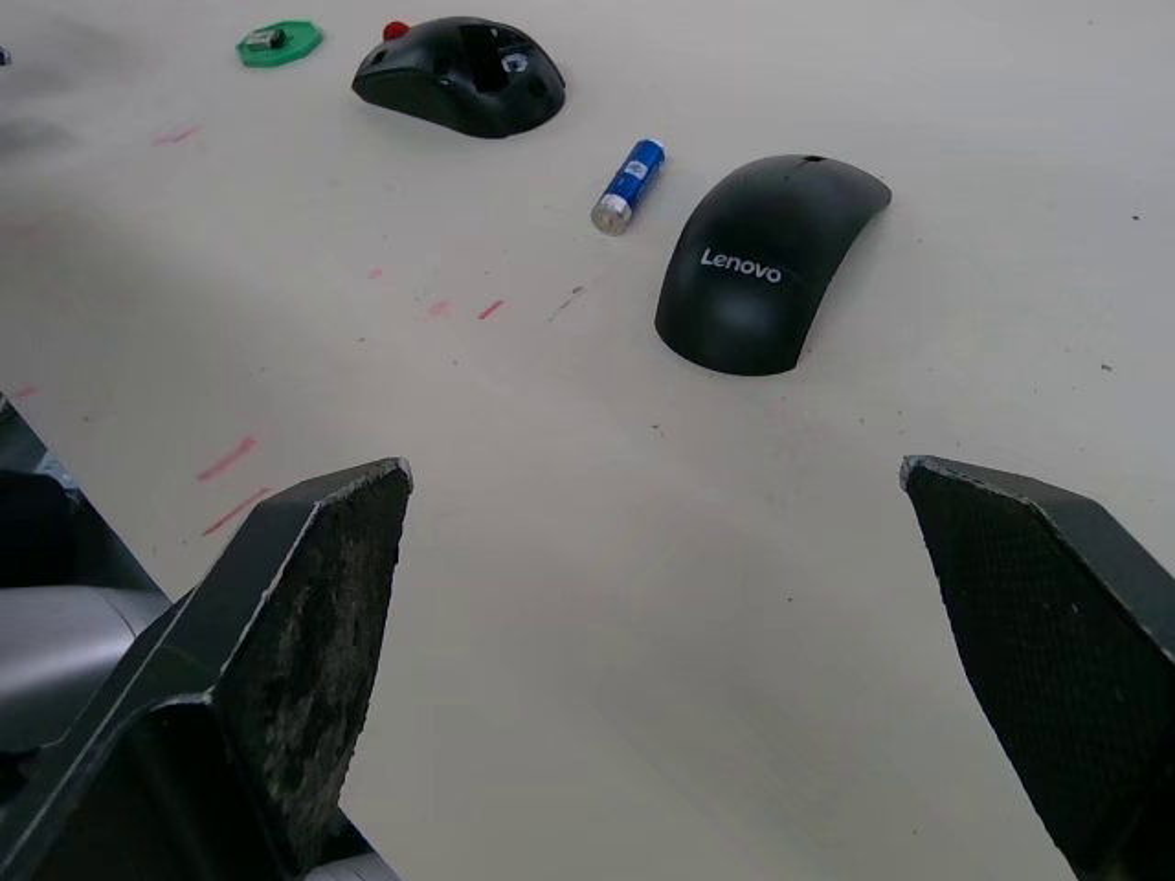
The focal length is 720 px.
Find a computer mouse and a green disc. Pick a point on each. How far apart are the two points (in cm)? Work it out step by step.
Computer mouse: at (764, 243), depth ~ 21.7 cm
Green disc: at (287, 41), depth ~ 40.1 cm
Difference in the image plane ~ 27.7 cm
Depth difference = 40.1 - 21.7 = 18.4 cm
Total distance = sqrt(difference in the image plane**2 + depth difference**2) = sqrt(27.7**2 + 18.4**2) = 33.3 cm
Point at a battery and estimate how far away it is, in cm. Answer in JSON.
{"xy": [630, 184], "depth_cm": 27.0}
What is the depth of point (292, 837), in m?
0.062
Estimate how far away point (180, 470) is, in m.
0.228
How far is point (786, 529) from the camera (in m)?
0.184
